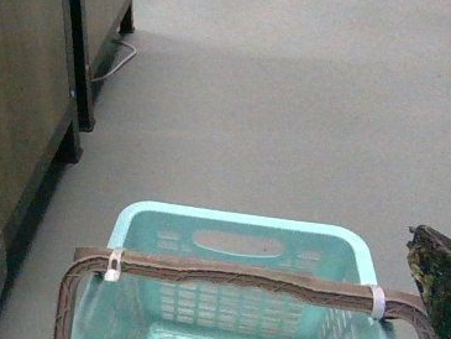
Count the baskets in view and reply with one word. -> One
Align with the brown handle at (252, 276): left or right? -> Right
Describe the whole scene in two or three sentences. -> A light teal plastic basket with a brown wrapped handle sits at the bottom of the view, above a plain grey floor. Along the left side is wooden-panelled furniture with dark legs, and a pale cable lies on the floor near it. A dark, rough-looking object pokes in at the right edge.
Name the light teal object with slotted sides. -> A plastic basket
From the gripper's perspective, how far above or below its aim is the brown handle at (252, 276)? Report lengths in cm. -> Down: 20.2 cm
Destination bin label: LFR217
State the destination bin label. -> The destination bin label is LFR217.
